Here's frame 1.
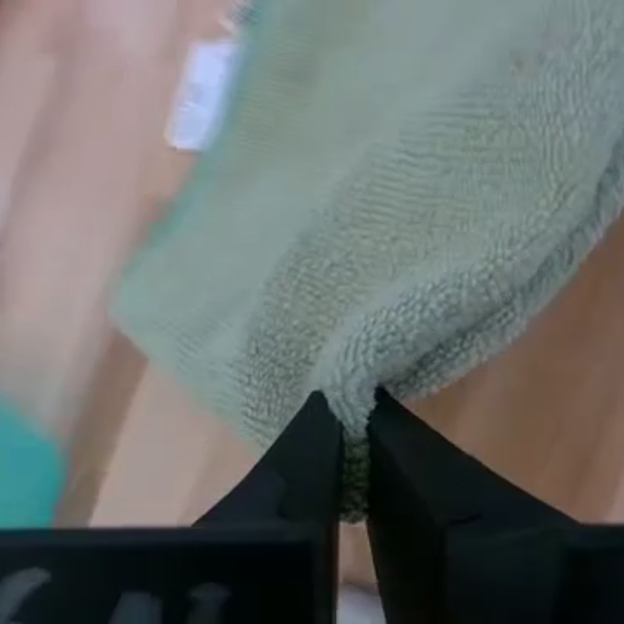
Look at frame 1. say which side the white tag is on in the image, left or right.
left
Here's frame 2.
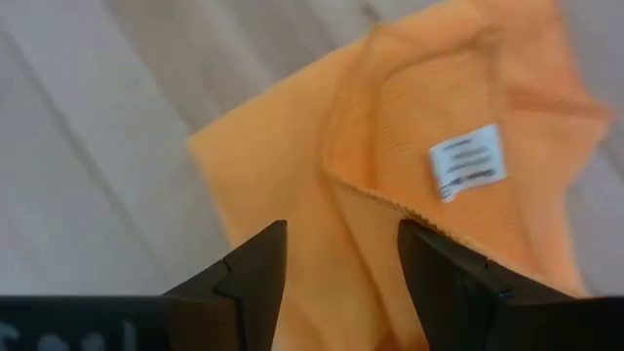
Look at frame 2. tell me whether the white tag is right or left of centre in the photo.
right
